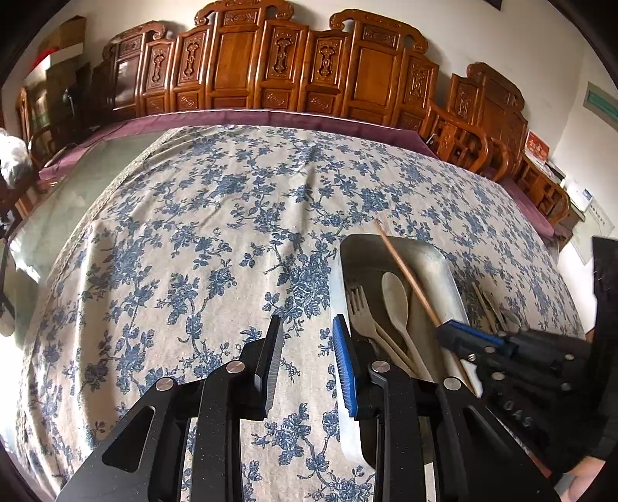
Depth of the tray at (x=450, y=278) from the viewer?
about 8.4 inches
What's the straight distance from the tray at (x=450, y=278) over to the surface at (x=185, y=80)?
about 55.8 inches
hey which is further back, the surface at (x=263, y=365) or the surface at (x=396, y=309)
the surface at (x=396, y=309)
